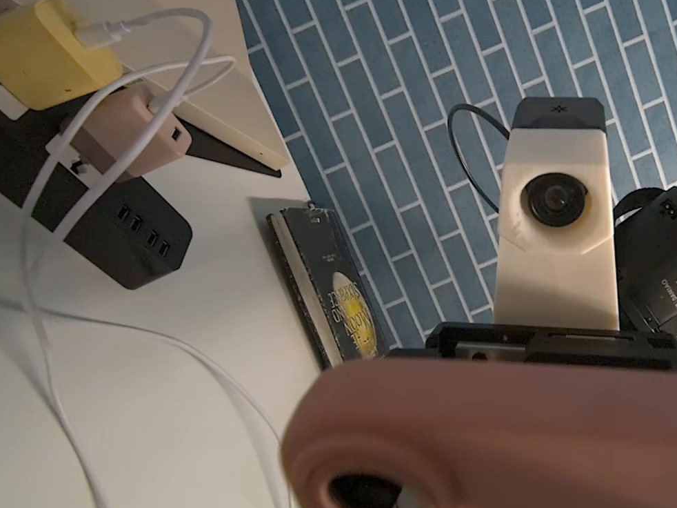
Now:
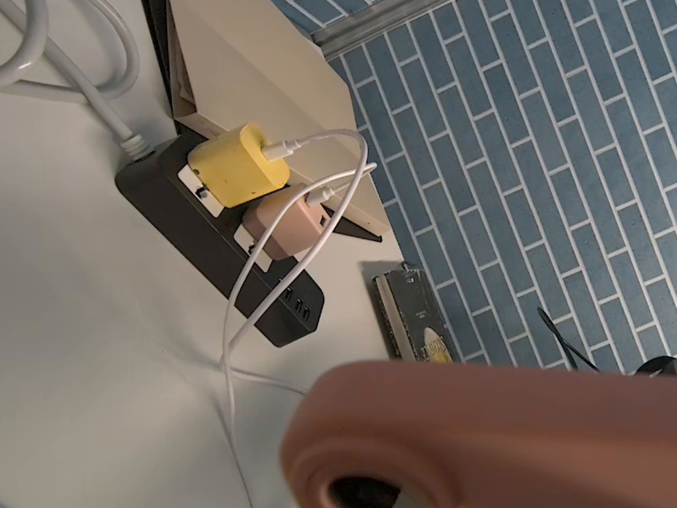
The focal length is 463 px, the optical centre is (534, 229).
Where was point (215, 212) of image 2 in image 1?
[12, 113]
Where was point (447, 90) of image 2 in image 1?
[356, 7]
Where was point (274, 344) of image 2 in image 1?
[123, 284]
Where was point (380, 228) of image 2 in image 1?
[277, 161]
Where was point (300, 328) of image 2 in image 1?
[157, 266]
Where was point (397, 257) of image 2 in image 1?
[301, 196]
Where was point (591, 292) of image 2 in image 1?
hidden
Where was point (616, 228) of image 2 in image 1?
hidden
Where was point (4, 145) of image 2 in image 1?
out of view
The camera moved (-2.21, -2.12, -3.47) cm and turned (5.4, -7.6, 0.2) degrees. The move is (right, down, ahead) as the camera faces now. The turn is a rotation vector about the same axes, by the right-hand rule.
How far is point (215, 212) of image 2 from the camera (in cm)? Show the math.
Same point in image 1: (12, 113)
Lens distortion: small
With the camera's turn undone = (12, 113) rotated by (-5.4, 7.6, -0.2) degrees = (141, 171)
Disparity in x = 141 - 215 = -74 px
Pixels from centre = 141 - 534 = -393 px
Depth = (focal length * move right - pixels from centre * move ahead) / disparity = (463 * (-2.21) - (-393) * (-3.47)) / (-74) = (-1023.23 - 1363.71) / (-74) = -2386.94 / (-74) = 32.3 cm
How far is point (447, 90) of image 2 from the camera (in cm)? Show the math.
Same point in image 1: (356, 7)
Lens distortion: small, but non-square pixels can throw off triangulation
Estimated depth ~ 75.8 cm
